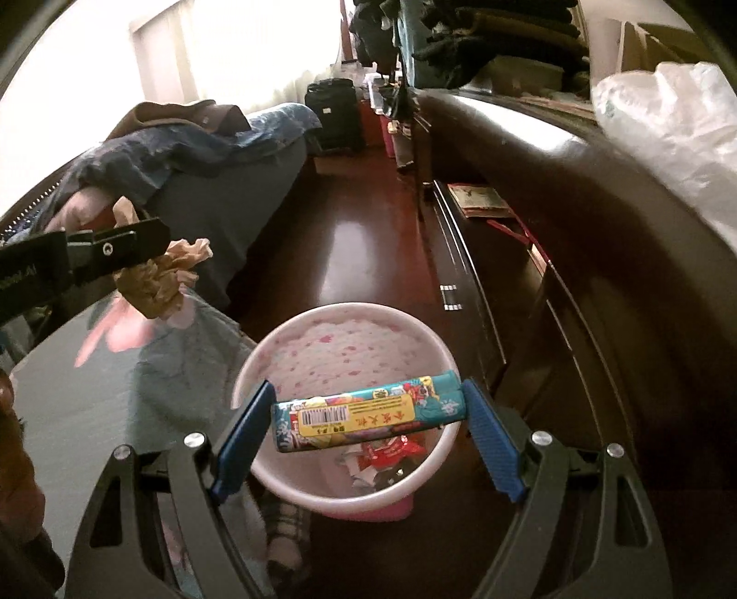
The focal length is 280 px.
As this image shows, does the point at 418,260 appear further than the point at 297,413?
Yes

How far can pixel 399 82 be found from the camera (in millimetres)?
1223

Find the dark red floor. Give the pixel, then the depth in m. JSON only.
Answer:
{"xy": [369, 221], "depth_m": 1.381}

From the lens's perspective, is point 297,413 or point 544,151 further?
point 544,151

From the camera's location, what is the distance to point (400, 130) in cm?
152.4

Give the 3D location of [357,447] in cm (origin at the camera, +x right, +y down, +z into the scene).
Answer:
(-2.0, 22.2, 40.4)

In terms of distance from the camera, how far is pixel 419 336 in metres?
0.29

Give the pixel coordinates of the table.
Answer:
(92,405)

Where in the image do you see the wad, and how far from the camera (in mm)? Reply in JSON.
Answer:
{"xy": [159, 276], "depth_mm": 107}

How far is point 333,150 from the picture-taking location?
229.3 centimetres

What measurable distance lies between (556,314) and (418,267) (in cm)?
91.6

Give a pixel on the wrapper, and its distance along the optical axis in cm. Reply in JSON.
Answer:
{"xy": [369, 412], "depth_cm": 10.4}

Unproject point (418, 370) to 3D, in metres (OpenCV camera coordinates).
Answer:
(0.057, 0.077, 0.330)

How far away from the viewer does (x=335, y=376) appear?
1.293 ft

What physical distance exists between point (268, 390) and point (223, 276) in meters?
0.83

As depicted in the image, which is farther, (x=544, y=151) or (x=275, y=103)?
(x=275, y=103)

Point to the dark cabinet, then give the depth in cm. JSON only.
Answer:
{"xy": [576, 258], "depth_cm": 14.4}

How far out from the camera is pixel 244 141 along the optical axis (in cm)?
83.2

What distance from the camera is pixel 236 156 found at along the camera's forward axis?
2.624 feet

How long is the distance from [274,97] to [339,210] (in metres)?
1.84

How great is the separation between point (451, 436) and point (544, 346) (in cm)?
10.5

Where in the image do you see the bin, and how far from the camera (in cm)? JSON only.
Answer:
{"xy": [258, 368], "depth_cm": 28.2}

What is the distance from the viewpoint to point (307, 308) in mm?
998
